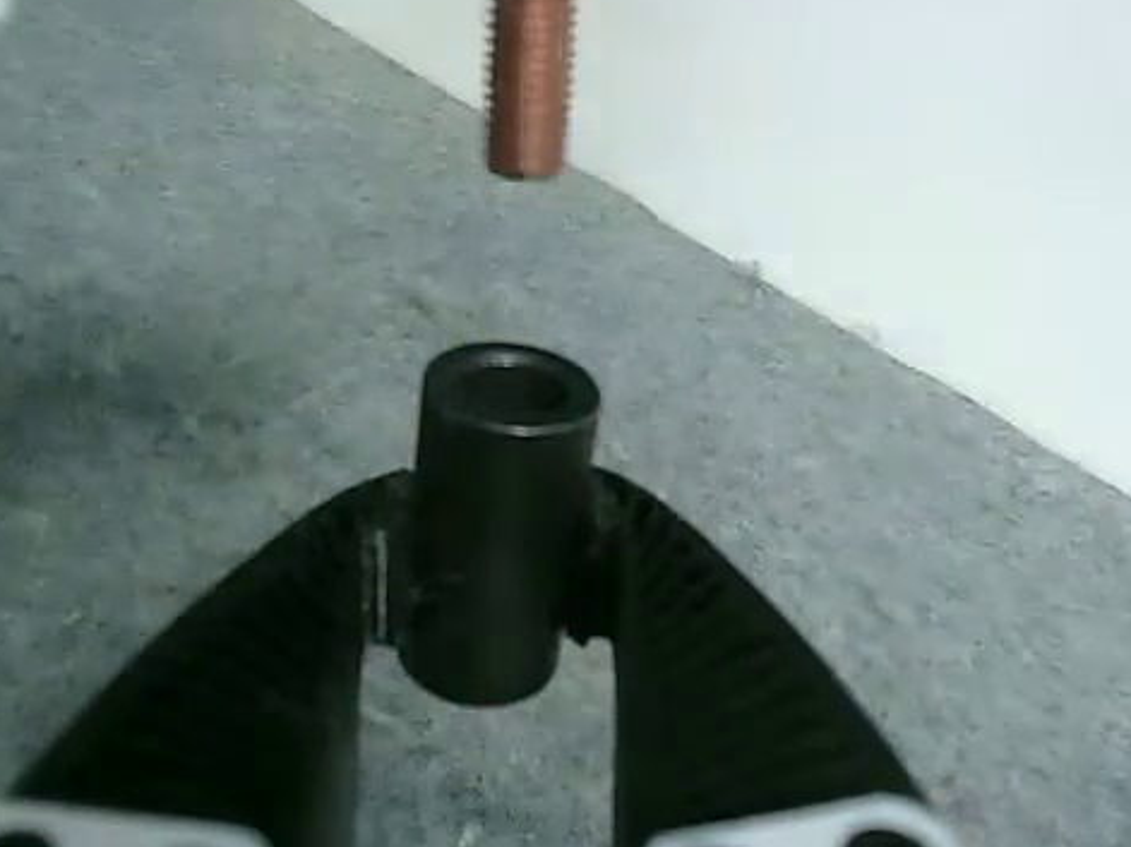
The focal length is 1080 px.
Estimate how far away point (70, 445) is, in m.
0.301
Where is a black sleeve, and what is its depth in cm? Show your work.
Pixel: (503, 519)
Edges: (453, 700), (534, 347)
Size in the image = √((534 - 453)² + (700 - 347)²) = 362 px
Physical size ≈ 4.0 cm
Distance = focal length · physical size / size in the image = 1080 · 4.0 / 362 = 11.9 cm
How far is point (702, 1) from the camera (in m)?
0.503
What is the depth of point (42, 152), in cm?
43.2
